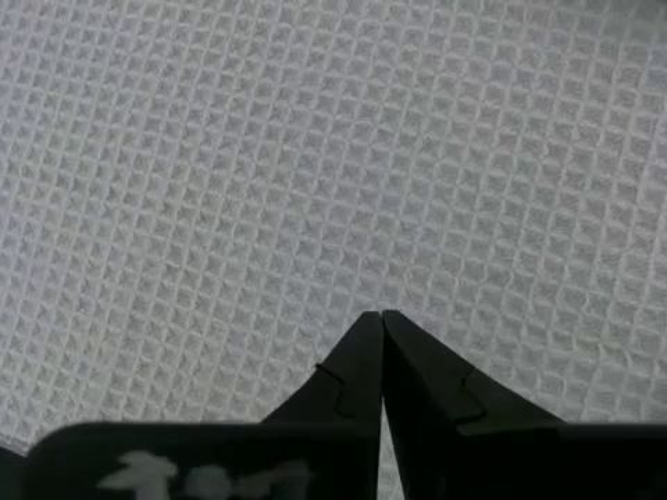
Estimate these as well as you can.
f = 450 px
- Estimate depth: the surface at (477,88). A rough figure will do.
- 0.14 meters
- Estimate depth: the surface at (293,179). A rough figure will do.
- 0.15 meters
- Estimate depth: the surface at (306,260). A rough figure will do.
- 0.15 meters
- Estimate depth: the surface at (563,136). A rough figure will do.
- 0.14 meters
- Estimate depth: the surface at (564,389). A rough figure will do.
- 0.13 meters
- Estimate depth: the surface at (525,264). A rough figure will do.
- 0.14 meters
